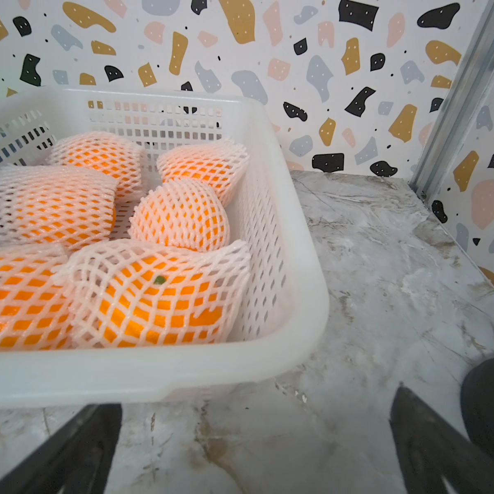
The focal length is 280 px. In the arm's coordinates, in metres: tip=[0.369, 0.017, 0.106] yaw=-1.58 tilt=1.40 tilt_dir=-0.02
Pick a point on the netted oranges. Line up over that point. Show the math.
Netted oranges: pixel (179, 216)
Where the gripper would land: (258, 403)
Offset right in the picture ≈ -0.063 m
Offset up in the picture ≈ 0.147 m
Picture right, in the arm's axes = (cos(yaw), sin(yaw)) = (cos(-1.58), sin(-1.58)) = (-0.009, -1.000)
Picture up, in the arm's axes = (-sin(yaw), cos(yaw)) = (1.000, -0.009)
Move = offset right · picture right + offset up · picture up = -0.063 · (-0.009, -1.000) + 0.147 · (1.000, -0.009) = (0.148, 0.062) m
Goal = tip + move = (0.369, 0.017) + (0.148, 0.062) = (0.517, 0.079) m
Length of the move = √(0.148² + 0.062²) = 0.160 m
Lined up before the move (within 0.02 m)? 0.160 ≥ 0.02, so no
